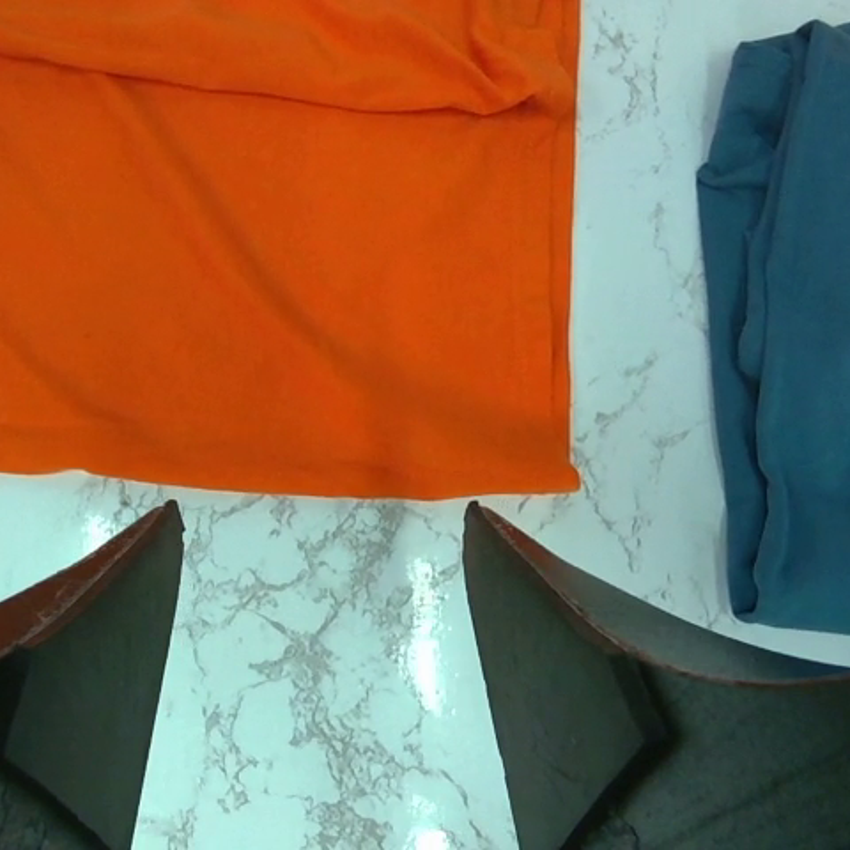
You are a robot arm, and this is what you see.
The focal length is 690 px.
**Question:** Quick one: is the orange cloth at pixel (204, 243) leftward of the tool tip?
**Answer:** yes

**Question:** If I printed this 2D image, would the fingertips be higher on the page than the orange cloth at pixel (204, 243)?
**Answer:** No.

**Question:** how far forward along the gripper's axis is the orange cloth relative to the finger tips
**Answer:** Ignoring sideways offset, the orange cloth is ahead of the fingertips along the tool axis by 18.0 centimeters.

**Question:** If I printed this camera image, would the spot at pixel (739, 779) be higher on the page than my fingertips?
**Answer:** No.

